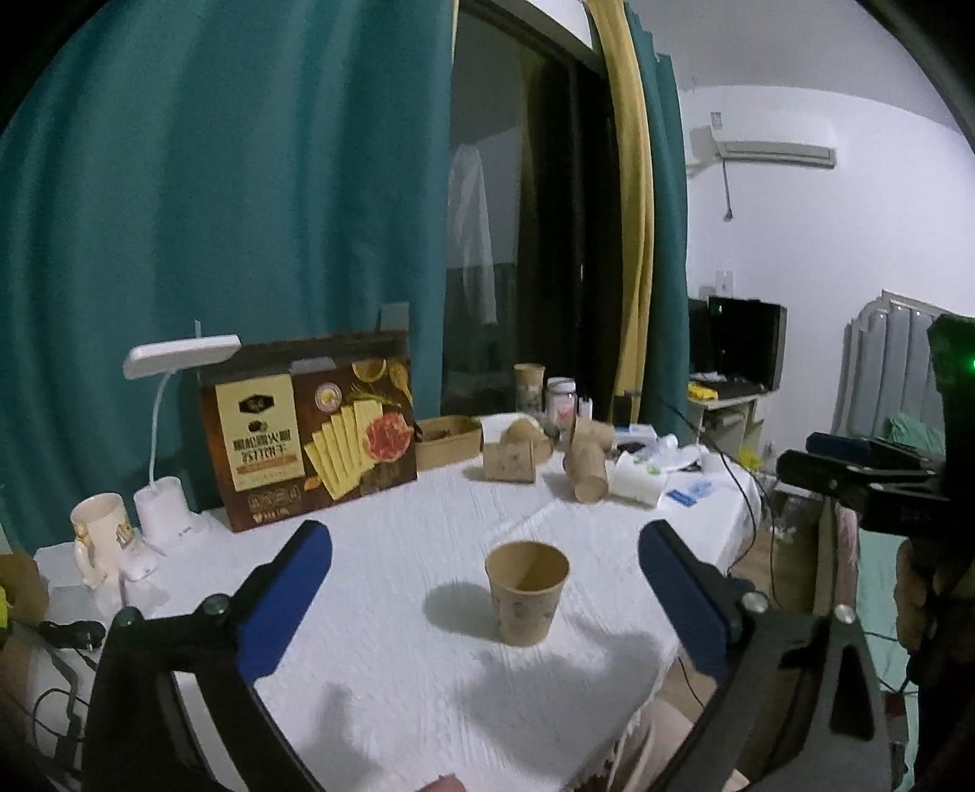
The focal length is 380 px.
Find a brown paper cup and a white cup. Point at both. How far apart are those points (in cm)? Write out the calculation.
Brown paper cup: at (584, 463), depth ≈ 57.2 cm
White cup: at (631, 482), depth ≈ 53.8 cm
Difference across the image ≈ 7.5 cm
Depth difference = 57.2 - 53.8 = 3.4 cm
Straight-line distance = √(difference across the image² + depth difference²) = √(7.5² + 3.4²) = 8.2 cm
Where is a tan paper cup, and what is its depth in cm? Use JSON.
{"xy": [526, 573], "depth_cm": 33.7}
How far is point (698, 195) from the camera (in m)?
1.76
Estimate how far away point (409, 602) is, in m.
0.36
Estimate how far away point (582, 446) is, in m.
0.61
